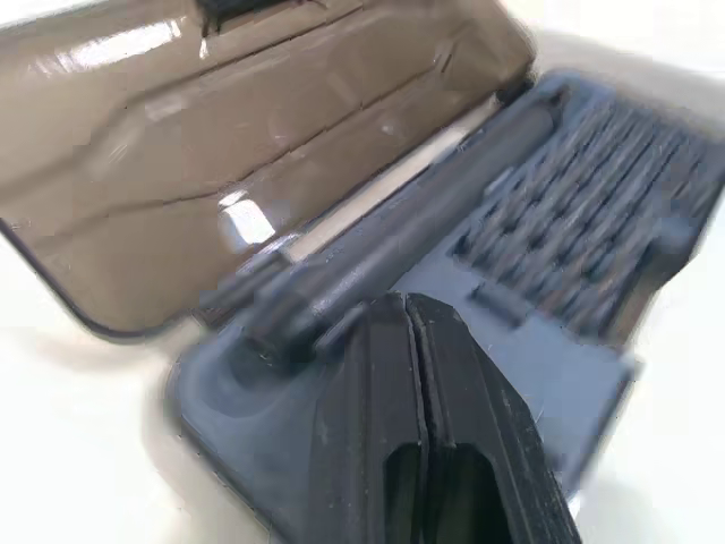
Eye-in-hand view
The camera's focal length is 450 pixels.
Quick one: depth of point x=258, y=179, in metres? It's about 0.14 meters away.
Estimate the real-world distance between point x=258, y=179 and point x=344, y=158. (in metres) Straight line: 0.03 meters.
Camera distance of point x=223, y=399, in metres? The depth is 0.10 meters.
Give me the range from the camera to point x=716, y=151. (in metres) 0.16 meters from the camera.
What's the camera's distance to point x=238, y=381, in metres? 0.10 meters.
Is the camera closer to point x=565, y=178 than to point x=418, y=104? Yes
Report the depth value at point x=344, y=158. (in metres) 0.15 meters.
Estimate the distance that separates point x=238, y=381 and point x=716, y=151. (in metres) approx 0.18 meters
